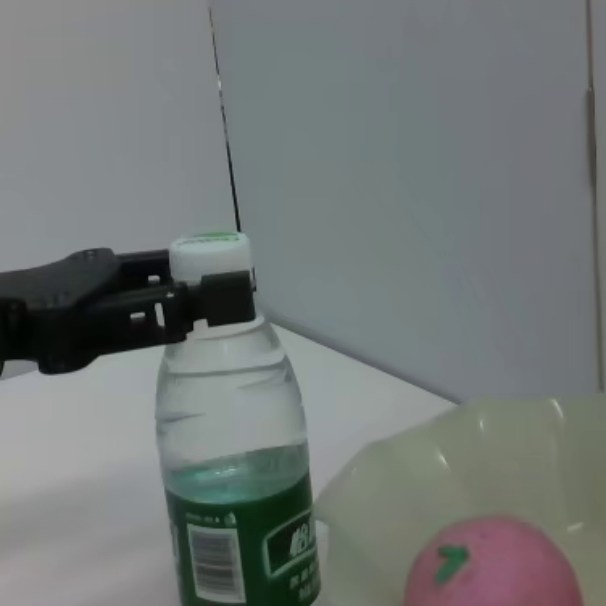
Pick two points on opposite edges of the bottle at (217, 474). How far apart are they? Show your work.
True size ≈ 5.7 cm
Edges: (162, 481), (308, 465)
Apparent size = √((308 − 162)² + (481 − 465)²) = 147 px
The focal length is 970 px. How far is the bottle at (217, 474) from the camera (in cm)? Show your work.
Depth = focal length × true size / apparent size = 970 × 5.7 / 147 = 37.6 cm
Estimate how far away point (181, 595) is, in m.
0.40
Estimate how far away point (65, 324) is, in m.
0.36
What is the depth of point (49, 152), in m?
0.77
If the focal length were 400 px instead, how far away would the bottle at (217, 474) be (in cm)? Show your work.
Depth = focal length × true size / apparent size = 400 × 5.7 / 147 = 15.5 cm
